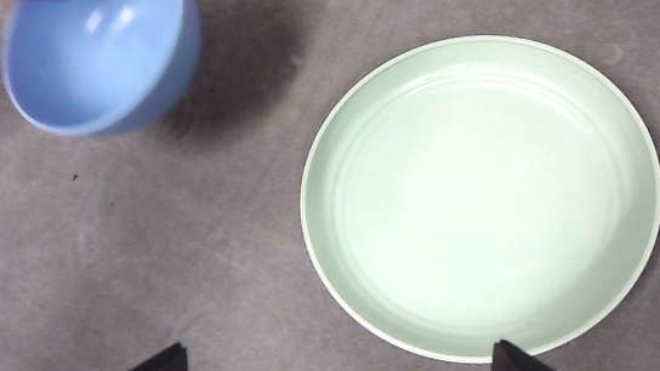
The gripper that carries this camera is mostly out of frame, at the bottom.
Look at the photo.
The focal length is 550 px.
Input: Test item: indicate whether the blue bowl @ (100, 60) is located left or right of the gripper.
Output: Left.
Input: Are the gripper fingertips closer than 10 cm to the green plate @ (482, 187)?
Output: Nope.
Input: How far must you still advance to be level with the blue bowl? Round it.
Output: 31 cm.
